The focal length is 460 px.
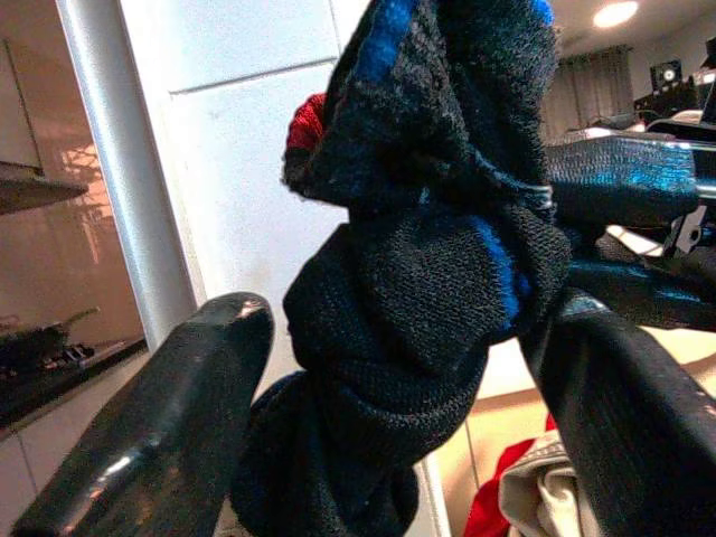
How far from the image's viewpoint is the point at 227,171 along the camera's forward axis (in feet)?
1.07

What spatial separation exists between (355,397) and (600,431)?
1.57 inches

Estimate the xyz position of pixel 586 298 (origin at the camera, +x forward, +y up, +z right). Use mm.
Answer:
(87, -5, 43)

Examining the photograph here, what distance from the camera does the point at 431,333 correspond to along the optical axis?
0.246ft

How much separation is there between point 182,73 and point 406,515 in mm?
322

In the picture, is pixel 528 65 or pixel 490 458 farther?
pixel 490 458

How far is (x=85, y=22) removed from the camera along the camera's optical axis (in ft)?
1.00

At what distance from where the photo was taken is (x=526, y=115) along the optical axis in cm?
7.3

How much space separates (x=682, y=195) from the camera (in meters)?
0.10

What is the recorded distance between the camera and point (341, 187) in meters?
0.08

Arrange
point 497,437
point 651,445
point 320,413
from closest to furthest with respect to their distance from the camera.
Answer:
point 651,445, point 320,413, point 497,437

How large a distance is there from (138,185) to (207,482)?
0.29 meters

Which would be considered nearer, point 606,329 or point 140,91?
point 606,329

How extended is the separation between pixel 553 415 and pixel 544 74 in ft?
0.21

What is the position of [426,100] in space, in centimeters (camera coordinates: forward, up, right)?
(6.7, 2.5, 1.0)

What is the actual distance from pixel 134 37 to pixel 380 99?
313 mm

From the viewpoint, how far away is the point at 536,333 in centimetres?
9.4

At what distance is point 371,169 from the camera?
77mm

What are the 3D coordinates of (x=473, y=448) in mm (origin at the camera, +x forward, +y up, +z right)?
(615, -238, 152)

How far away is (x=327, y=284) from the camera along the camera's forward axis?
3.22 inches

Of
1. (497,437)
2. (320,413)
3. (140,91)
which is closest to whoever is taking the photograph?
(320,413)

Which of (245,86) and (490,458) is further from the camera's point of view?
(490,458)

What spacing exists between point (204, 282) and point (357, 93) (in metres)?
0.29
